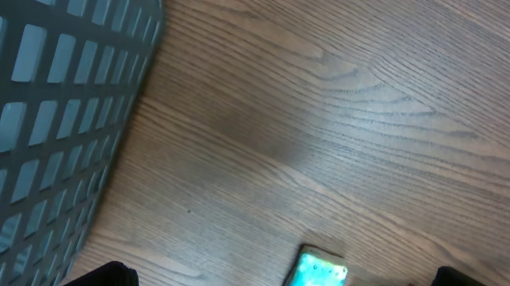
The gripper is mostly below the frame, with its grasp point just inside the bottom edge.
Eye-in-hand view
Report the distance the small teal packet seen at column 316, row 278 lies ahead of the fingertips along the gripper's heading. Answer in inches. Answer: 7.1 in.
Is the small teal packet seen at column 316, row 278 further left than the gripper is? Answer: No.
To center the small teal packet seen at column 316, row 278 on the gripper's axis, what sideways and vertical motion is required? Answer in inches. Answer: Right by 1.5 in, down by 7.1 in.
